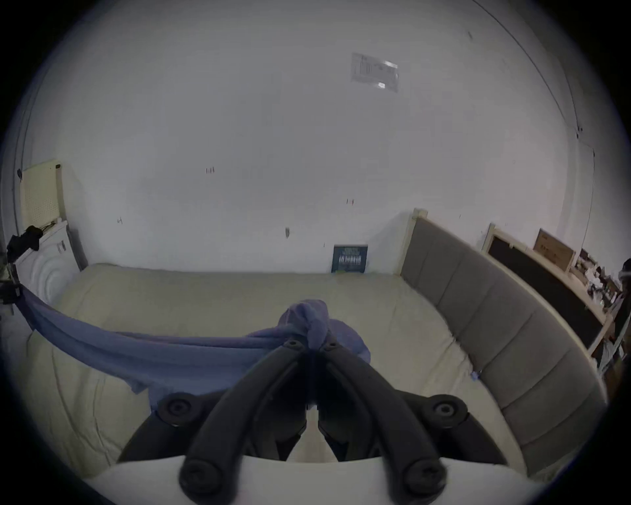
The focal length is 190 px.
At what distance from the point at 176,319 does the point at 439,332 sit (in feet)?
2.941

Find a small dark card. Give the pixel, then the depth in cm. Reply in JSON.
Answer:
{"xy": [350, 258], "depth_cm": 92.6}

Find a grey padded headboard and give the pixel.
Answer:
(495, 324)

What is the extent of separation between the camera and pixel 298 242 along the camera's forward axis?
853 millimetres

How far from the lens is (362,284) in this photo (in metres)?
0.812

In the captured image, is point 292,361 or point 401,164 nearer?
point 292,361

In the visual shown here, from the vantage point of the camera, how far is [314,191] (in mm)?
760

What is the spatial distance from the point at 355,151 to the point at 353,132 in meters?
0.084

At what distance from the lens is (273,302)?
65.6cm

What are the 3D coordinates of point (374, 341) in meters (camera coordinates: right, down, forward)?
(0.180, 0.272, 0.516)

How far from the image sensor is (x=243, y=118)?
578 mm

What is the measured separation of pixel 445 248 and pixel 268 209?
728 millimetres

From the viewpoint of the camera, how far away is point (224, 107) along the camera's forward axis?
539mm

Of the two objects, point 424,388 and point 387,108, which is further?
point 387,108

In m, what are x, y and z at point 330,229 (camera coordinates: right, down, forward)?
(0.069, -0.105, 0.847)

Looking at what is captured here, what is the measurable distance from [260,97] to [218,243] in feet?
2.171

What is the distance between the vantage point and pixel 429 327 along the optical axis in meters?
0.533

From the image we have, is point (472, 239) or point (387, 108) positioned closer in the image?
point (387, 108)

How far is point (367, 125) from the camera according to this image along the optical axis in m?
0.651
